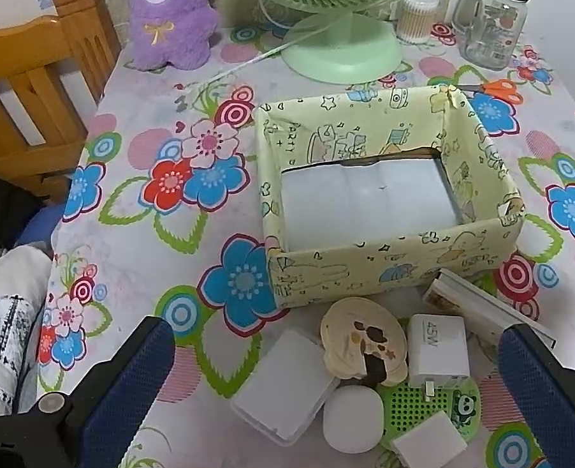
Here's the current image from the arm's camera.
> Estimate the distance from the camera to point (404, 98).
1. 33.1 centimetres 2. 18.7 centimetres
1. 33.1 centimetres
> Which has the larger distance to the camera, the yellow box near (463, 238) or point (570, 118)?
1. the yellow box near (463, 238) 2. point (570, 118)
2. point (570, 118)
> how much farther is point (170, 258) compared to point (189, 417)
1. 7.3 centimetres 2. 16.1 centimetres
1. 7.3 centimetres
